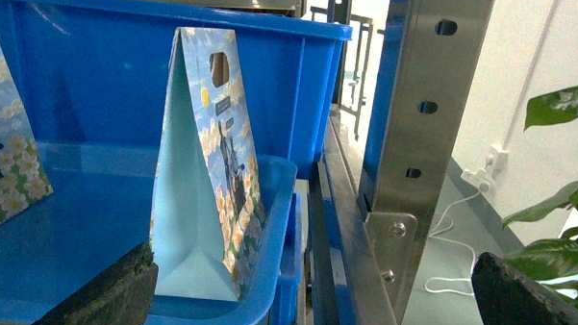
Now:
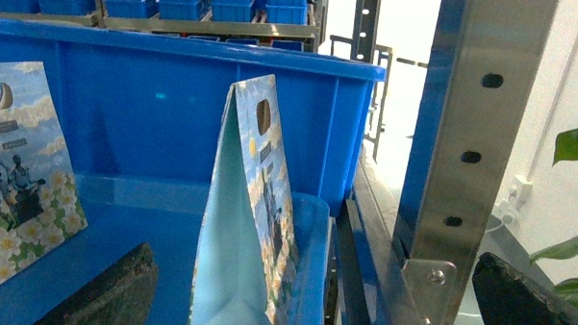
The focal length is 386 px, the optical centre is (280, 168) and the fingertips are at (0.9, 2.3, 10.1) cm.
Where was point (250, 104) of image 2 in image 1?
[201, 52]
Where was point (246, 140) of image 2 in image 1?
[196, 88]
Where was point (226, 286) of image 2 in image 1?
[185, 239]
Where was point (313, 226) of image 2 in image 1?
[279, 185]
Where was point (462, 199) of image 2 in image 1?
[420, 150]
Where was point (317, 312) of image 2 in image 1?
[275, 259]
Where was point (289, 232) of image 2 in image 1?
[254, 190]
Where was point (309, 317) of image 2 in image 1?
[267, 265]
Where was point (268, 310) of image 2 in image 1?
[226, 259]
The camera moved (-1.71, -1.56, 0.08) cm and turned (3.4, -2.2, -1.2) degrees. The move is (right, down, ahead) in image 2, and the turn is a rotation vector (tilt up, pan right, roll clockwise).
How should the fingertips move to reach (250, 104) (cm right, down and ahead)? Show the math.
Match in image 1: (201, 52)
Lens distortion: small
With the camera's turn undone = (201, 52) rotated by (-3.4, 2.2, 1.2) degrees = (220, 76)
Parallax in x = 220 - 250 = -30 px
Pixels from centre = 220 - 280 = -60 px
Depth = (focal length * move right - pixels from centre * move ahead) / parallax = (386 * (-1.71) - (-60) * 0.08) / (-30) = (-660.06 - (-4.8)) / (-30) = -655.26 / (-30) = 21.8 cm
Right of the camera = (x - centre x) * depth / focal length = (250 - 280) * 21.8 / 386 = -1.7 cm
Down from the camera = (y - centre y) * depth / focal length = (104 - 168) * 21.8 / 386 = -3.6 cm
Offset = (right, down, depth) - fingertips = (-1.7, -3.6, 21.8) - (0.9, 2.3, 10.1) = (-2.6, -5.9, 11.7) cm
Between the fingers? no
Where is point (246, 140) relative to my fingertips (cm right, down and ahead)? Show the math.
Match in image 1: (196, 88)
Lens distortion: small
With the camera's turn undone = (196, 88) rotated by (-3.4, 2.2, 1.2) degrees = (214, 111)
Parallax in x = 214 - 246 = -32 px
Pixels from centre = 214 - 280 = -66 px
Depth = (focal length * move right - pixels from centre * move ahead) / parallax = (386 * (-1.71) - (-66) * 0.08) / (-32) = (-660.06 - (-5.28)) / (-32) = -654.78 / (-32) = 20.5 cm
Right of the camera = (x - centre x) * depth / focal length = (246 - 280) * 20.5 / 386 = -1.8 cm
Down from the camera = (y - centre y) * depth / focal length = (140 - 168) * 20.5 / 386 = -1.5 cm
Offset = (right, down, depth) - fingertips = (-1.8, -1.5, 20.5) - (0.9, 2.3, 10.1) = (-2.7, -3.8, 10.4) cm
Between the fingers? no
